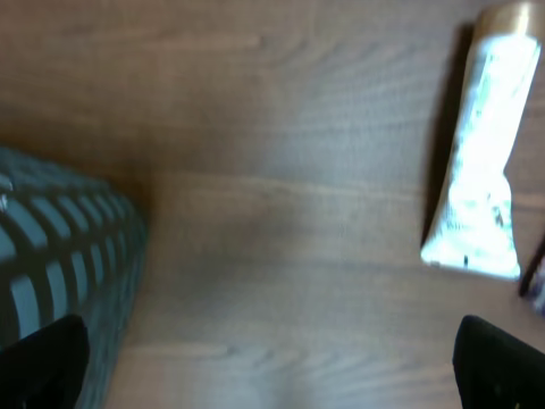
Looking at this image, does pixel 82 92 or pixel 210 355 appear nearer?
pixel 82 92

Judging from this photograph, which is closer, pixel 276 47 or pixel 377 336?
pixel 276 47

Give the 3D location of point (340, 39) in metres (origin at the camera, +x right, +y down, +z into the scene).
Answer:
(0.058, -0.142, 0.317)

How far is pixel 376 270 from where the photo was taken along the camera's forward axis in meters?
0.341

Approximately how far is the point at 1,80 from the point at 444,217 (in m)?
0.403

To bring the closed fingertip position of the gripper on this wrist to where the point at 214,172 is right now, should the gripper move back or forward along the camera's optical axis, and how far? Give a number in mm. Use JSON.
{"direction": "forward", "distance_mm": 237}

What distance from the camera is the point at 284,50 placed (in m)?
0.319

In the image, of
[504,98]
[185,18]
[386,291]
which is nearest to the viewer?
[504,98]

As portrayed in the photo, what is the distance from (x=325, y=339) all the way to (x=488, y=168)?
0.670ft

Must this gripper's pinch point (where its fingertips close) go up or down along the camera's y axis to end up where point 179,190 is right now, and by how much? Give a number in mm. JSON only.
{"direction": "up", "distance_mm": 47}

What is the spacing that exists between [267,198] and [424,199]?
0.461 ft

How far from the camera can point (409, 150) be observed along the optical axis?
328mm

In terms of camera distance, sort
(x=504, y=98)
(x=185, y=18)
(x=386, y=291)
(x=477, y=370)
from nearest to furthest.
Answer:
1. (x=477, y=370)
2. (x=504, y=98)
3. (x=185, y=18)
4. (x=386, y=291)

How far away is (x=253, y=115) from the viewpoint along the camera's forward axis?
0.326 m

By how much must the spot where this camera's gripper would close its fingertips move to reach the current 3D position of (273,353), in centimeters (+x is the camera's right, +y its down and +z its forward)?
(0.3, 10.9, 25.7)

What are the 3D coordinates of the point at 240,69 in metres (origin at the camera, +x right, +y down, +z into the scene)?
(-0.028, -0.117, 0.321)

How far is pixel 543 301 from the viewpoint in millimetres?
314

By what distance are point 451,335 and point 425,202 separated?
26.4 cm

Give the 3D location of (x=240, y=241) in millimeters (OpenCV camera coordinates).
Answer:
(-30, 34, 339)

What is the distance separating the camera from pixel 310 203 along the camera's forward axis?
33.4 cm

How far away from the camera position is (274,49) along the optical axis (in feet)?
1.046

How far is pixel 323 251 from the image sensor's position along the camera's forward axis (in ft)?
1.113

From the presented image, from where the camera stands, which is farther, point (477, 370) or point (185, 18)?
point (185, 18)

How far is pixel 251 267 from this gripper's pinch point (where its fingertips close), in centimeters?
24.9

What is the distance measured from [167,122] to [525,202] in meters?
0.328

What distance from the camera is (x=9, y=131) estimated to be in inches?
12.97

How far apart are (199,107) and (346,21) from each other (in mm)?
147
